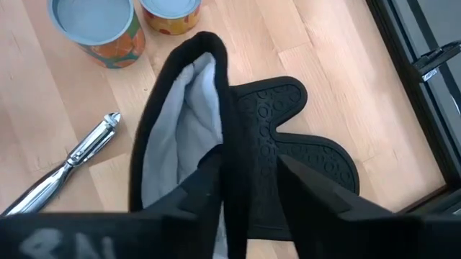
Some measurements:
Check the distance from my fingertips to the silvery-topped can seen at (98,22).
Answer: The Euclidean distance from the gripper fingertips to the silvery-topped can seen at (98,22) is 18.1 cm.
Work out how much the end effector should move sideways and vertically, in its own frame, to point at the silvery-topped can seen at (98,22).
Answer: The alignment correction needed for the silvery-topped can seen at (98,22) in the tool frame is 12.0 cm left and 7.1 cm up.
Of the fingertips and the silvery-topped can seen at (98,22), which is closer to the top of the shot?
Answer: The silvery-topped can seen at (98,22) is nearer the top of the shot than the fingertips.
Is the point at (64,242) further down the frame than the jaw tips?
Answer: Yes.
